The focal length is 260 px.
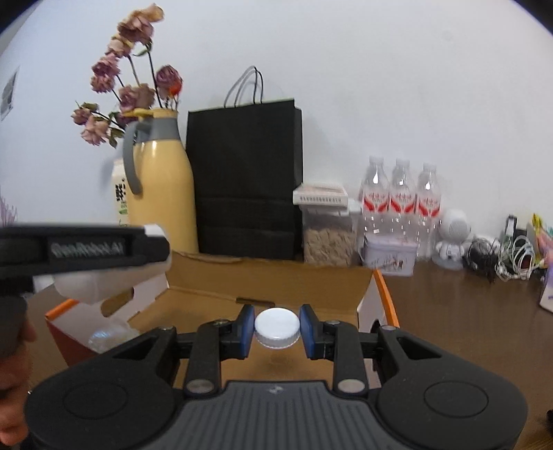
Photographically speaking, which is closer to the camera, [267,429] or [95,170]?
[267,429]

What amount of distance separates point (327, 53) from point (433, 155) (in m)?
0.343

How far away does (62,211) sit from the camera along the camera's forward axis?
824 mm

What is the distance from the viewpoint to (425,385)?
50mm

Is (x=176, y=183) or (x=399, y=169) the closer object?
(x=176, y=183)

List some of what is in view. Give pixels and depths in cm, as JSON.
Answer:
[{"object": "tall black paper bag", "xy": [245, 173], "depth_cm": 49.6}, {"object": "small white screw cap", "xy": [277, 327], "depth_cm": 12.1}, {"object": "open cardboard box", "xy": [270, 280], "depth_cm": 34.8}, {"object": "brown wooden worktop", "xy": [467, 312], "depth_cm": 31.8}]

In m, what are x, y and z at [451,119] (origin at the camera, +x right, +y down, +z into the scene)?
(0.409, -0.304, 0.443)

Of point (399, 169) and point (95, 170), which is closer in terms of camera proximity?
point (399, 169)

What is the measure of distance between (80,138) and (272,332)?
1.044 metres

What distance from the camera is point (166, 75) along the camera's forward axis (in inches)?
15.27

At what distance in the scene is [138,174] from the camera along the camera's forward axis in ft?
1.246

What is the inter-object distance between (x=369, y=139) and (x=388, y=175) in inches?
3.60

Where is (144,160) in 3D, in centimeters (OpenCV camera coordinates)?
(-22.8, -15.4, 38.3)

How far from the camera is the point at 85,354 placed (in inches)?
6.14

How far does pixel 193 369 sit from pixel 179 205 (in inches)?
16.25

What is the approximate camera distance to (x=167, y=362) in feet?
0.237

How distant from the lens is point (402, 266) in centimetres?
45.2

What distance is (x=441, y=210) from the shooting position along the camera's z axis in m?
0.515
